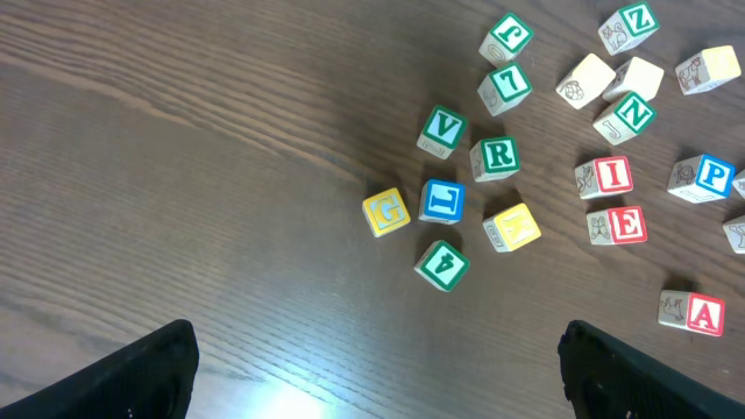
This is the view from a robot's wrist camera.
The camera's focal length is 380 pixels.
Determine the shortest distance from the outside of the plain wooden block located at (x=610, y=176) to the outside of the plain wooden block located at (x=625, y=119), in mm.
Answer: around 22 millimetres
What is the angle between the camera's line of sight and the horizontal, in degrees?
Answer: around 81 deg
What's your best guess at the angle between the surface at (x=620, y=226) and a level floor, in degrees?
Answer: around 3 deg
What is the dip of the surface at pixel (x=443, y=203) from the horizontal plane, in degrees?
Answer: around 1 deg
